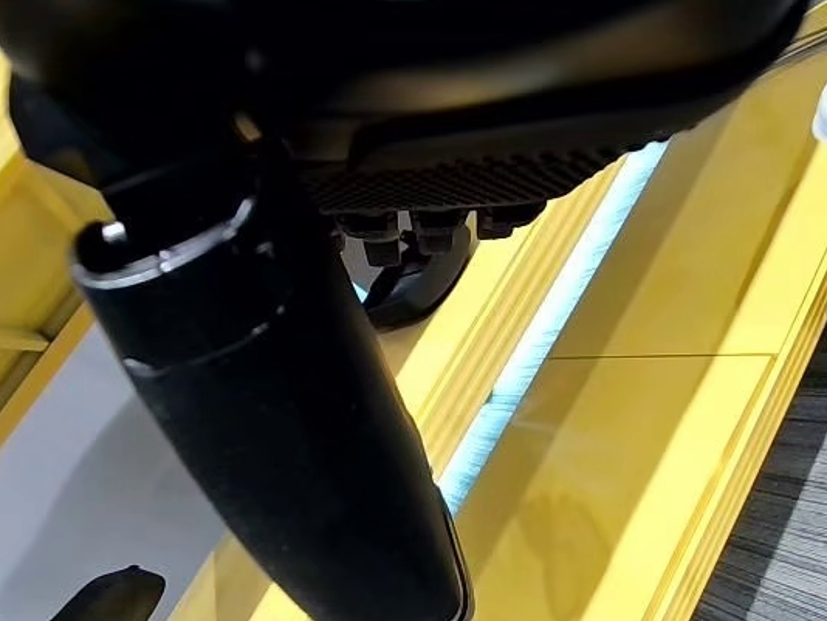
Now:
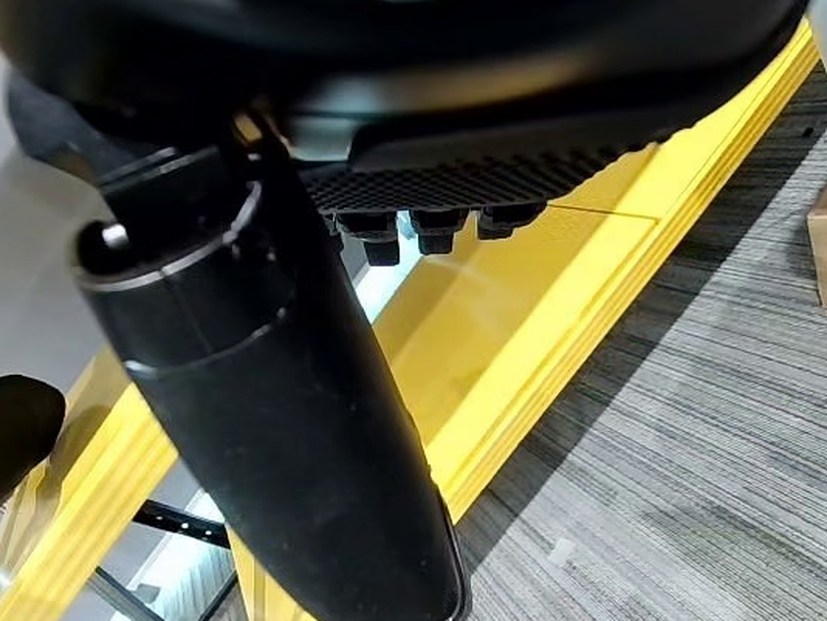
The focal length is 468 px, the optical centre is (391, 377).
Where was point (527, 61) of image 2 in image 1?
on the gripper
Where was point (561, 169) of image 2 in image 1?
on the gripper
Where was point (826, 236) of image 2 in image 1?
out of view
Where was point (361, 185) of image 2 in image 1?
on the gripper
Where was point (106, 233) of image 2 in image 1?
on the gripper
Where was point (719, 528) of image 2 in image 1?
out of view
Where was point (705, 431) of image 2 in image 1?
out of view
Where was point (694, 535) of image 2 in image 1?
out of view
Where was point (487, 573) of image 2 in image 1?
out of view
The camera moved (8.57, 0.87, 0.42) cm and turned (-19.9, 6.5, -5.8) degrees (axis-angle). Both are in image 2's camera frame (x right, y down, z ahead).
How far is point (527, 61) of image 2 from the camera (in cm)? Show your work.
In image 1: it moves with the camera, so can't triangulate
Depth ≈ 4.9 cm
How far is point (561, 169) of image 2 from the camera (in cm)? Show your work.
In image 1: it moves with the camera, so can't triangulate
Depth ≈ 6.7 cm
